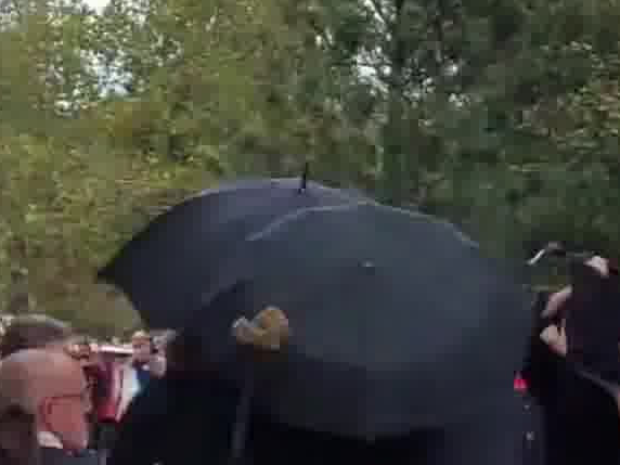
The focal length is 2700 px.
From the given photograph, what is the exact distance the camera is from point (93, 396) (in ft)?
39.7

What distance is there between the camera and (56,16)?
64.1 meters

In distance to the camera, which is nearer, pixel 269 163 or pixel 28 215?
pixel 269 163

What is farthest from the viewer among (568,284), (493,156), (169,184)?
(169,184)

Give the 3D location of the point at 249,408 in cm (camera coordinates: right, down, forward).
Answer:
(-17, 51, 783)

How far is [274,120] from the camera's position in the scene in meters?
42.7

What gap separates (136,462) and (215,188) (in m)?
1.35

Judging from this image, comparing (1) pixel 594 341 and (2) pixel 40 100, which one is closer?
(1) pixel 594 341

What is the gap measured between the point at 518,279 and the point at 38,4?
59929 millimetres

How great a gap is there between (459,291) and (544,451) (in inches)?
77.3

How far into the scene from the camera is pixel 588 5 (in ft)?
135

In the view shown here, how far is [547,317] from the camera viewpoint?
940 cm

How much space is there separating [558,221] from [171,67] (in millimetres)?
14983

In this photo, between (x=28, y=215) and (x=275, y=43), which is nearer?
(x=275, y=43)

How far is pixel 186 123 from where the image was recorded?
52.3 m

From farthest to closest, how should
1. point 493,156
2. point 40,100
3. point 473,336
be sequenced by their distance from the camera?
point 40,100
point 493,156
point 473,336

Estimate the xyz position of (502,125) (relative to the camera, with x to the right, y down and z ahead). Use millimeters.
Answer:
(2971, -1659, 41600)

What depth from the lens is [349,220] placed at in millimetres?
8170

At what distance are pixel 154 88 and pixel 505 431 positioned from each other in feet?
155

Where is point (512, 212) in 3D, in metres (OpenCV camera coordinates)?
(3.10, -0.30, 41.25)

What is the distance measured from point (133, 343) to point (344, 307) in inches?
794

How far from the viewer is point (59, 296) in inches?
2527

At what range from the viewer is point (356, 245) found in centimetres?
806
